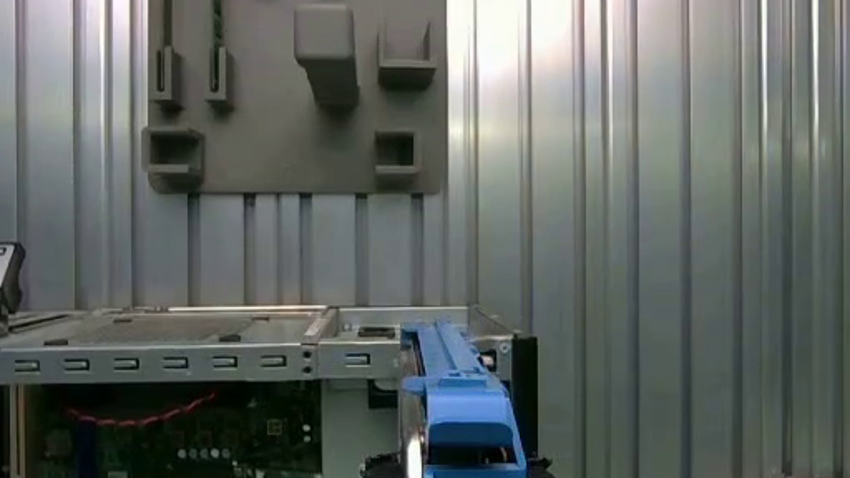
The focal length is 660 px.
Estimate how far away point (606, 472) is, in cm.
48.0
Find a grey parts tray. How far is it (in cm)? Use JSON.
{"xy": [304, 55], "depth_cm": 32.6}
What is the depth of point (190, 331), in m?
0.347
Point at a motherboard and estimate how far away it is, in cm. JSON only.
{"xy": [141, 472], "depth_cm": 44.6}
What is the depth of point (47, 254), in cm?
46.0
